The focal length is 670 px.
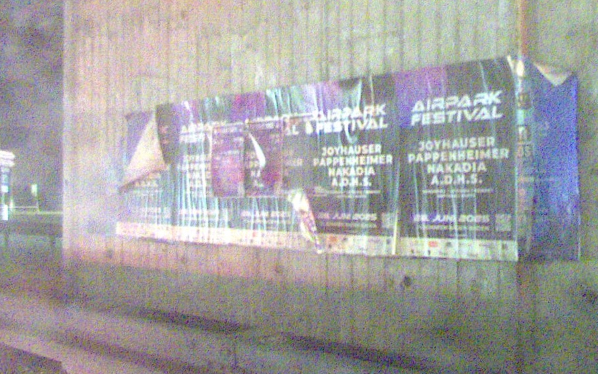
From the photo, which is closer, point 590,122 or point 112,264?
point 590,122

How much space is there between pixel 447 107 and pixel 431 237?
0.56m

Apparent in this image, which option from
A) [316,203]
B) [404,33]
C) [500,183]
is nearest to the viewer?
[500,183]

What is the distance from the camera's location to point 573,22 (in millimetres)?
2579

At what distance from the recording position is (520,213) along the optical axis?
269 centimetres

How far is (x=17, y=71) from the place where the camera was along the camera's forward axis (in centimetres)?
1994

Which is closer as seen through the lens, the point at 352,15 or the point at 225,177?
the point at 352,15

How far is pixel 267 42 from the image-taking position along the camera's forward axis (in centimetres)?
369

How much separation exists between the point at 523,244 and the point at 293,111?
1.42 m

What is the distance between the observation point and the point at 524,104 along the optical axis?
8.83ft

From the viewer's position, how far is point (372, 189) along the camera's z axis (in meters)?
3.18

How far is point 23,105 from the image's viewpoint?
5.04m

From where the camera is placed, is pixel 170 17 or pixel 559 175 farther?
pixel 170 17

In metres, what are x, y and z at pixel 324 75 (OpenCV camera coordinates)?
(0.13, -0.55, 3.42)

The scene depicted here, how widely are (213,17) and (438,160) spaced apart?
1.78 meters

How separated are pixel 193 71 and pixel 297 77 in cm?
89

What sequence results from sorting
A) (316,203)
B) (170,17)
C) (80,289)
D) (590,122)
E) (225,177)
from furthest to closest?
(80,289) → (170,17) → (225,177) → (316,203) → (590,122)

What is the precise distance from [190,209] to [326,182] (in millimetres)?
1118

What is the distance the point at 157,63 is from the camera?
4340 millimetres

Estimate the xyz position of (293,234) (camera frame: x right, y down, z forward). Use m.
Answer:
(-0.02, 0.24, 3.53)

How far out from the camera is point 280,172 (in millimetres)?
3601

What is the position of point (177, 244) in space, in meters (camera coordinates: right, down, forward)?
(-0.75, 0.34, 4.22)

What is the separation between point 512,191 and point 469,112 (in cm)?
39
